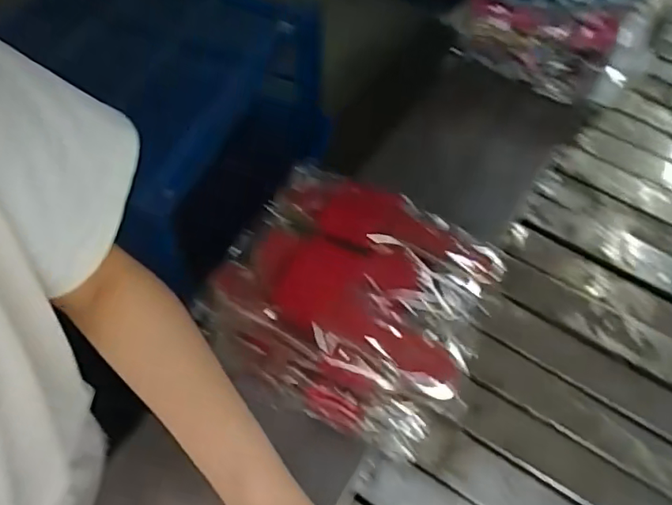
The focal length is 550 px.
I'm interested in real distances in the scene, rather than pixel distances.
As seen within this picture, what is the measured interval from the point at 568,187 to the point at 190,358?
724mm

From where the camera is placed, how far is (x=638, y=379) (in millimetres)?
702

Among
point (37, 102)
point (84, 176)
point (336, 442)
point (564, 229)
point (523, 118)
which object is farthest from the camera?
point (523, 118)

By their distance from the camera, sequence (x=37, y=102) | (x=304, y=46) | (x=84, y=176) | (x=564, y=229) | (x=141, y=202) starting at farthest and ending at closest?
(x=304, y=46) → (x=564, y=229) → (x=141, y=202) → (x=84, y=176) → (x=37, y=102)

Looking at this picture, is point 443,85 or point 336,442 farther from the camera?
point 443,85

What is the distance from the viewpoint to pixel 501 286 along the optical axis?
75.4 centimetres

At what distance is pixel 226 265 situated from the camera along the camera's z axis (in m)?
0.570

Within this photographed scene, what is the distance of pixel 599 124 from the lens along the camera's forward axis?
3.166 ft

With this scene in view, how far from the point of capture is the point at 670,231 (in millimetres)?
833

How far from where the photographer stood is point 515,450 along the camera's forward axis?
2.123ft

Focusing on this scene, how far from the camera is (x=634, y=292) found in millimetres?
777

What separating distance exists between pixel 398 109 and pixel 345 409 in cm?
81.6

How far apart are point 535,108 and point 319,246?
61.6 cm

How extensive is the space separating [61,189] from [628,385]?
687mm

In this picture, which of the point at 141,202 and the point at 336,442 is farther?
the point at 141,202

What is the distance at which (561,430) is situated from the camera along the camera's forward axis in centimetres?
66.5

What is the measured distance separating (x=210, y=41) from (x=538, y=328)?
2.800 ft

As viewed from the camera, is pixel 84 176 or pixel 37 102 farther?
pixel 84 176

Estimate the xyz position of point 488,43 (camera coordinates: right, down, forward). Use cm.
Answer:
(25.9, -35.4, 93.3)

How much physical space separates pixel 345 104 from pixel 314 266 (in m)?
0.779

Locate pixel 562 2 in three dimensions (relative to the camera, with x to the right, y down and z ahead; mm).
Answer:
(339, -373, 822)

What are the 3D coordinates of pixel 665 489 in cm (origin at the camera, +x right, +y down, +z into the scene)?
(38.0, 27.4, 63.5)

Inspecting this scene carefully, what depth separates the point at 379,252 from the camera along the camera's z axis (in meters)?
0.591
